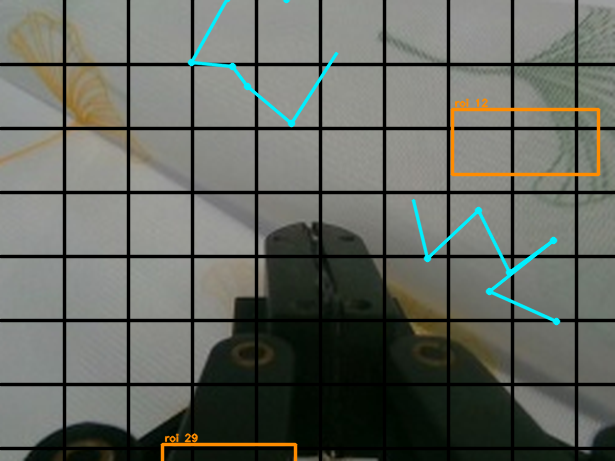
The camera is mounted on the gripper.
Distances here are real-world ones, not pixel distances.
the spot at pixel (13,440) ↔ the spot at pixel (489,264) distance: 0.13 metres
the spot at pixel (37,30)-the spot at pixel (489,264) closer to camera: the spot at pixel (489,264)
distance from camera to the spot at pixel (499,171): 0.14 metres
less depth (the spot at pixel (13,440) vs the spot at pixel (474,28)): the spot at pixel (13,440)
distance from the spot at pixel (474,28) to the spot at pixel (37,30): 0.14 metres
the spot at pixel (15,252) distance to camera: 0.15 metres
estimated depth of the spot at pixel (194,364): 0.13 metres
